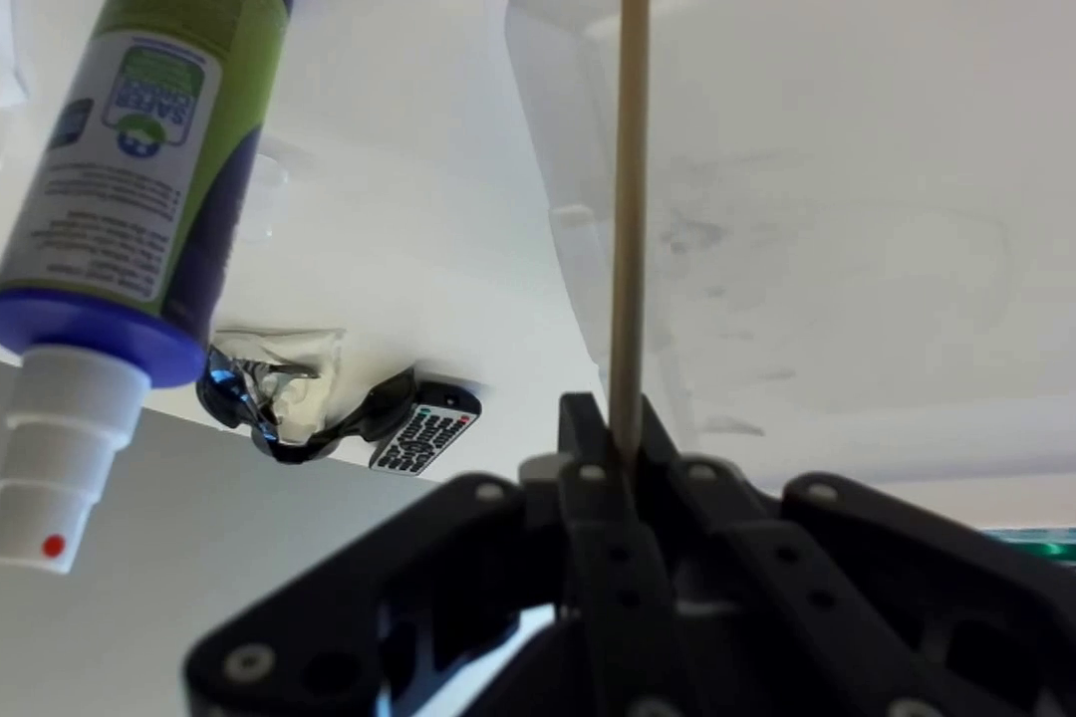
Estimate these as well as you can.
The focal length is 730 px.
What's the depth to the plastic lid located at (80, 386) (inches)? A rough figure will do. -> 7
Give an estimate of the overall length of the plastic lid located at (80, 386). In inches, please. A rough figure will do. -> 2
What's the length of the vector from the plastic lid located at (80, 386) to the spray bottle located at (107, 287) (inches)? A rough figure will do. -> 1
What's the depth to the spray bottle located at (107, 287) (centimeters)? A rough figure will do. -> 16
